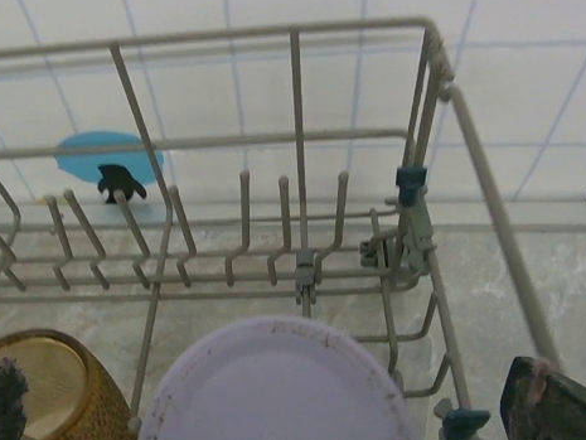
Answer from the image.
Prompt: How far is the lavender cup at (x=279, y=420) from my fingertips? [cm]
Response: 1.5cm

